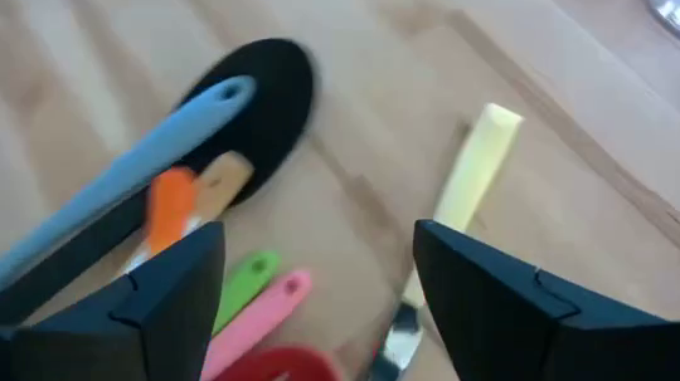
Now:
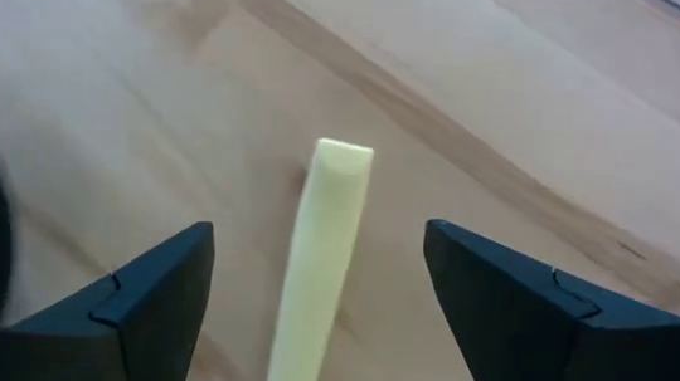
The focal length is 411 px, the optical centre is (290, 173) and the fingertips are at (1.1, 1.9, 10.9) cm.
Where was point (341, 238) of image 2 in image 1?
[488, 164]
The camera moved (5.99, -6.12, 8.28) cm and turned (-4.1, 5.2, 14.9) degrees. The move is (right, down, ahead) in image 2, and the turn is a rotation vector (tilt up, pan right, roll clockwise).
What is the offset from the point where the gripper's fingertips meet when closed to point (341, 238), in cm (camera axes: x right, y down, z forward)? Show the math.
Match in image 1: (488, 164)
Lens distortion: small
With the camera's turn undone = (488, 164) rotated by (4.1, -5.2, -14.9) degrees = (433, 91)
Disparity in y = 91 - 238 = -147 px
Pixels from centre = 91 - 173 = -82 px
Depth = (focal length * move down - pixels from centre * move ahead) / disparity = (411 * (-6.12) - (-82) * 8.28) / (-147) = (-2515.32 - (-678.96)) / (-147) = -1836.36 / (-147) = 12.5 cm
Right of the camera = (x - centre x) * depth / focal length = (341 - 290) * 12.5 / 411 = 1.6 cm
Down from the camera = (y - centre y) * depth / focal length = (238 - 173) * 12.5 / 411 = 2.0 cm
Offset = (right, down, depth) - fingertips = (1.6, 2.0, 12.5) - (1.1, 1.9, 10.9) = (0.5, 0.1, 1.6) cm
If I closed now, would that point be between the fingertips? maybe
